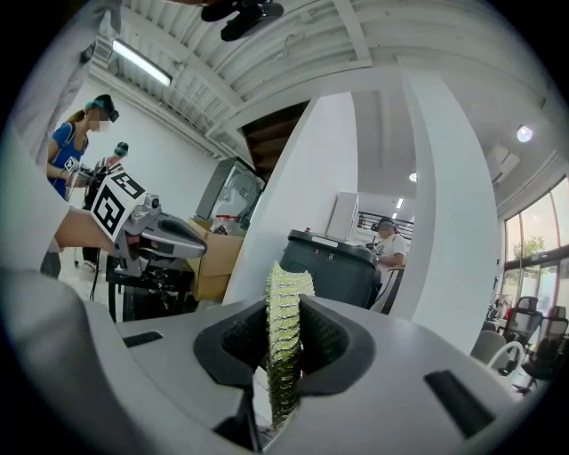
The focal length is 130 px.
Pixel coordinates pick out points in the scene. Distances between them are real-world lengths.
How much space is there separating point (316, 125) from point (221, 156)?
256.2cm

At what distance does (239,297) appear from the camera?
2.802 ft

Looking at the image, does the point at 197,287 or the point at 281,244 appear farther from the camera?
the point at 281,244

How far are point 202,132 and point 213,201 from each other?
2208 millimetres

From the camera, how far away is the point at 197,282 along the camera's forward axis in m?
0.711

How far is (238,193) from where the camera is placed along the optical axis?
1.693 m

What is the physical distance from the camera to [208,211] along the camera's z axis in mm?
1518

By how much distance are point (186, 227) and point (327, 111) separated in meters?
1.866

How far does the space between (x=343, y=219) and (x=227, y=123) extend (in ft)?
7.964

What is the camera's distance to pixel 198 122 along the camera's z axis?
2166 millimetres

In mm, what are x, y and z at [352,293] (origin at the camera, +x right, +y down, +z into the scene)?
(315, 316, 571)

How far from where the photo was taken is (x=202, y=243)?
0.208 meters

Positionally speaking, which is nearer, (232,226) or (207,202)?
(232,226)

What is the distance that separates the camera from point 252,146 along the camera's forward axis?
2.280 meters

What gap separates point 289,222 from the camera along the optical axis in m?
1.120

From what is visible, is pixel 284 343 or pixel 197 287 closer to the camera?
pixel 284 343

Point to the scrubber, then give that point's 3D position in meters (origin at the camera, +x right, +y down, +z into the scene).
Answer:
[285, 338], at (-0.001, 0.074, 0.076)

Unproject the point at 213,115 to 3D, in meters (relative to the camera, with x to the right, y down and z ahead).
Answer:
(-1.381, -2.120, 1.926)
